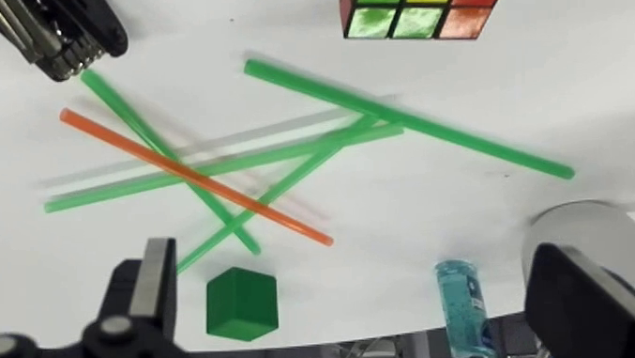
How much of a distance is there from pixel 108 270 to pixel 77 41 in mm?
324

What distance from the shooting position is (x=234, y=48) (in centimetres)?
33.2

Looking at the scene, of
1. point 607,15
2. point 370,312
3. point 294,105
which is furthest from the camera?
point 370,312

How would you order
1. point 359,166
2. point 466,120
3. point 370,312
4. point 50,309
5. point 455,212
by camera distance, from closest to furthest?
point 466,120 → point 359,166 → point 455,212 → point 50,309 → point 370,312

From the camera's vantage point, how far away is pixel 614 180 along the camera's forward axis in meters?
0.49

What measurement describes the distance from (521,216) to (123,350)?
462mm

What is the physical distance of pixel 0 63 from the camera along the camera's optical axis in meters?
0.32

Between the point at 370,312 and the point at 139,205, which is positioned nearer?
the point at 139,205

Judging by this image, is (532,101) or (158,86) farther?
(532,101)

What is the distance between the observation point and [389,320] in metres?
0.73

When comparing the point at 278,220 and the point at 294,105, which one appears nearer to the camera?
the point at 294,105

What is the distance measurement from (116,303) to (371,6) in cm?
16.3

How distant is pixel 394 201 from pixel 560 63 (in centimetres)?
15.8

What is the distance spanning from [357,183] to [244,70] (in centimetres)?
14.9

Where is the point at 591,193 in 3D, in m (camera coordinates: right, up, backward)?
(0.195, -0.011, -0.505)

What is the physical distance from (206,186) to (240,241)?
0.414 ft

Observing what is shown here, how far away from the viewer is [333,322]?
0.72 metres

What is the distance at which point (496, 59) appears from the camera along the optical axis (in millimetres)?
363

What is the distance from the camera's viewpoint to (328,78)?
0.36 meters

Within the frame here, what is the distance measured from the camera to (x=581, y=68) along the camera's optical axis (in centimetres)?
37.7

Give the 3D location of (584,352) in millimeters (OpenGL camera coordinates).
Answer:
(56, -37, -148)

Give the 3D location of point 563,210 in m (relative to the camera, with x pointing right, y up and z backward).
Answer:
(0.180, -0.024, -0.515)

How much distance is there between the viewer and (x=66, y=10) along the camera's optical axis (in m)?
0.26
